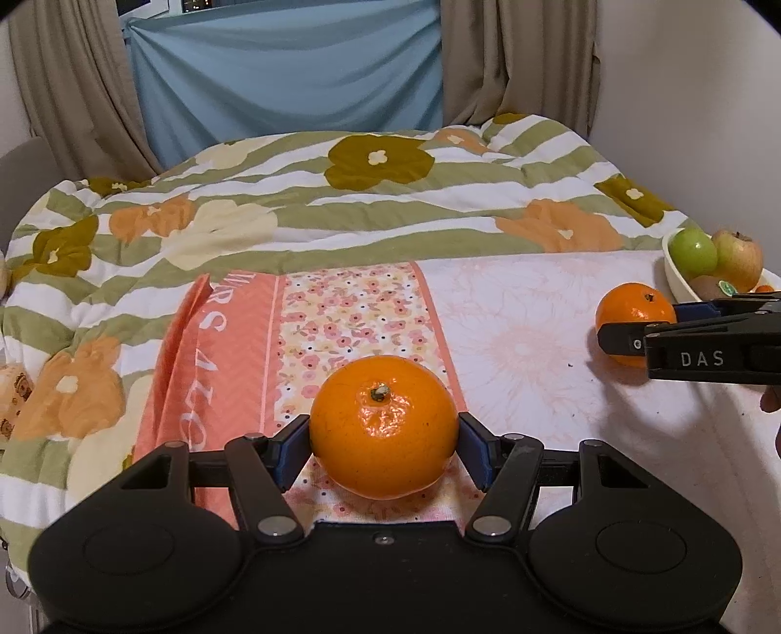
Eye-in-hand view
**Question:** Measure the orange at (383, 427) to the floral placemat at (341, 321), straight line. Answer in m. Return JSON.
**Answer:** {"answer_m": 0.135}

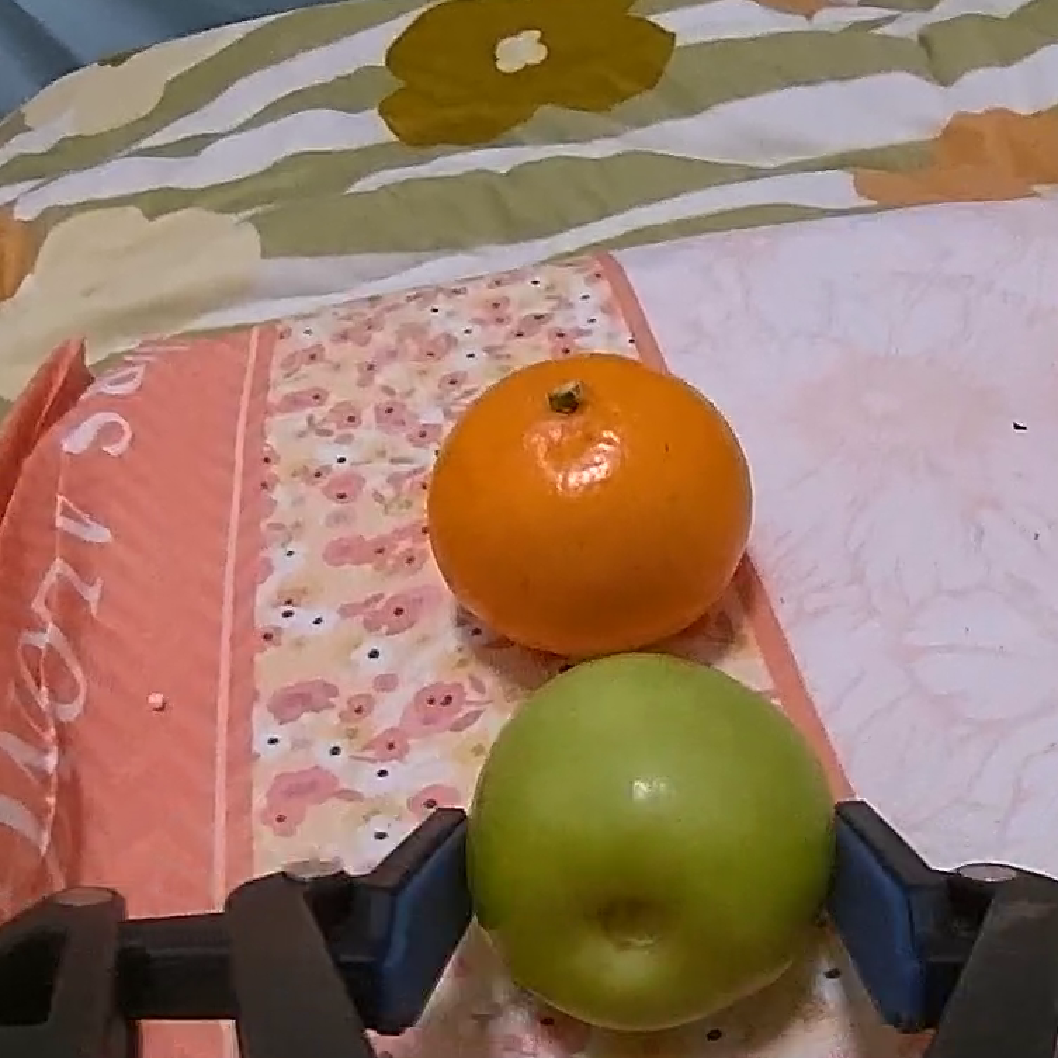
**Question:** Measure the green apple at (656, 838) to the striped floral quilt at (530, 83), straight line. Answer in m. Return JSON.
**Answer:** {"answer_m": 0.829}

